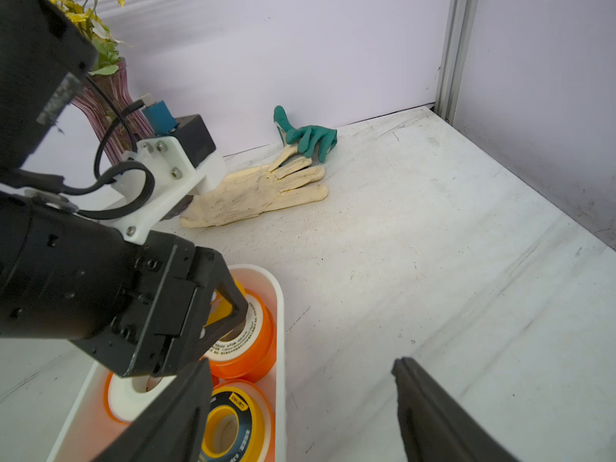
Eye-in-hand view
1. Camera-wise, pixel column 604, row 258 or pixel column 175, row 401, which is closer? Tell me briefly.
Pixel column 175, row 401, it seems.
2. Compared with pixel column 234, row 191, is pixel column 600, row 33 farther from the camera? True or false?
false
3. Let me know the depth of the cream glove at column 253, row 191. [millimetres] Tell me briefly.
443 mm, roughly.
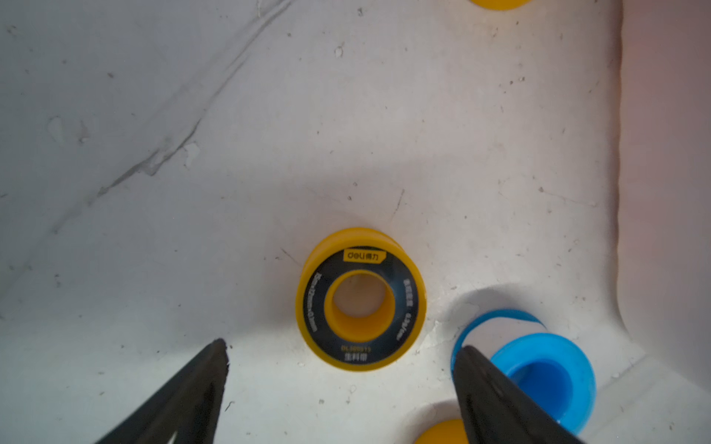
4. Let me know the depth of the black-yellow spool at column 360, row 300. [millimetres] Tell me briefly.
121 mm, roughly.
